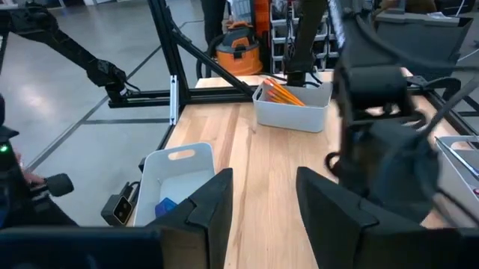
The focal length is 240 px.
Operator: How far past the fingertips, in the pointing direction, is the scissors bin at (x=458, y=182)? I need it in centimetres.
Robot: about 23.5 centimetres
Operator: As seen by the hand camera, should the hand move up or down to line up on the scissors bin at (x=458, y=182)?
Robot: down
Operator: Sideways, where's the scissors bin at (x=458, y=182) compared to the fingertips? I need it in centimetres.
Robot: right 33.6 centimetres
